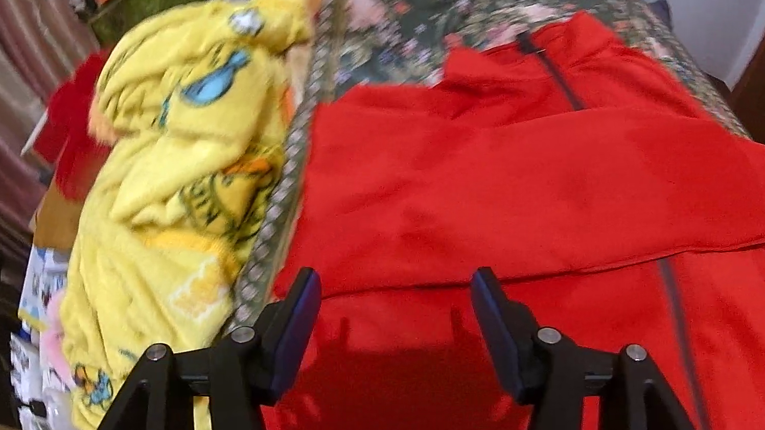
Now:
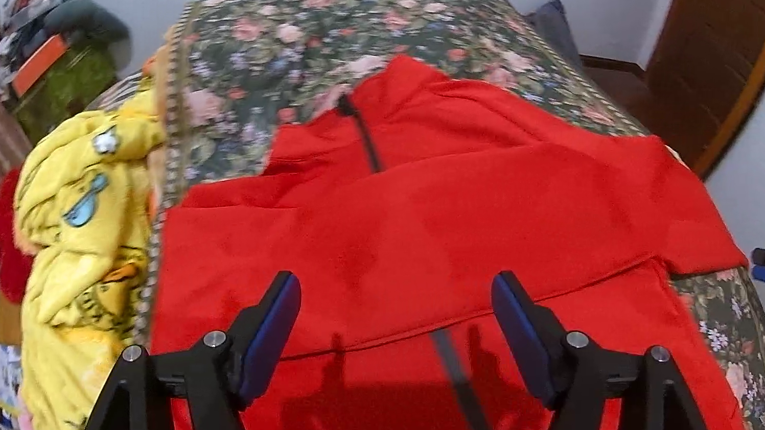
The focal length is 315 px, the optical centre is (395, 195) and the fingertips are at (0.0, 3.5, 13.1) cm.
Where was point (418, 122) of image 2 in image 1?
[605, 75]
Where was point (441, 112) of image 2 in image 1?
[630, 71]
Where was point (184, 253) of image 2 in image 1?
[342, 154]
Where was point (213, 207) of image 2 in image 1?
[384, 110]
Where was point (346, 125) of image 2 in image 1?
[530, 61]
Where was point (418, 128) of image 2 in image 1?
[605, 80]
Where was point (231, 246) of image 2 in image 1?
[407, 155]
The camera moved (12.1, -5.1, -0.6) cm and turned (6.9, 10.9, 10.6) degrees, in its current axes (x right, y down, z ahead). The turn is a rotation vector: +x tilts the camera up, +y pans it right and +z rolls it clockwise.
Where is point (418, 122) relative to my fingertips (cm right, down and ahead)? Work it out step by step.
Match in image 1: (605, 75)
Lens distortion: too large to triangulate
Estimated depth ≈ 31.1 cm
Right of the camera = (x − centre x) × depth ÷ focal length = (418 − 395) × 31.1 ÷ 315 = 2.3 cm
Down from the camera = (y − centre y) × depth ÷ focal length = (122 − 195) × 31.1 ÷ 315 = -7.2 cm
From the fingertips = (right, down, depth) − fingertips = (2.3, -7.2, 31.1) − (0.0, 3.5, 13.1) = (2.3, -10.7, 18.0) cm
If I closed now, would that point be between the fingertips? no
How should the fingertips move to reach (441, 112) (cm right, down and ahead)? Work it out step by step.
Match in image 1: (630, 71)
Lens distortion: too large to triangulate
Estimated depth ≈ 30.3 cm
Right of the camera ≈ 4.5 cm
Down from the camera ≈ -8.2 cm
From the fingertips = (right, down, depth) − fingertips = (4.5, -8.2, 30.3) − (0.0, 3.5, 13.1) = (4.5, -11.7, 17.2) cm
If I closed now, would that point be between the fingertips? no
